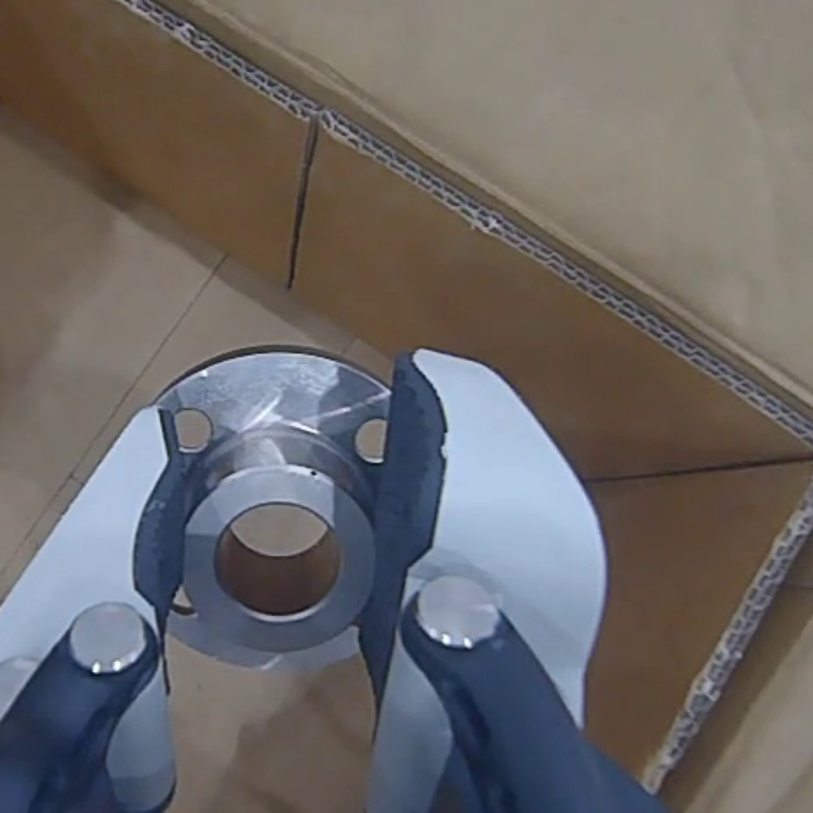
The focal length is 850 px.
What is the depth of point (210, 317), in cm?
34.1
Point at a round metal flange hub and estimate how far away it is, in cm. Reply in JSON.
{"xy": [271, 432], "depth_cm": 13.1}
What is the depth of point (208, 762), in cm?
32.8
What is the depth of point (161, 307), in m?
0.342
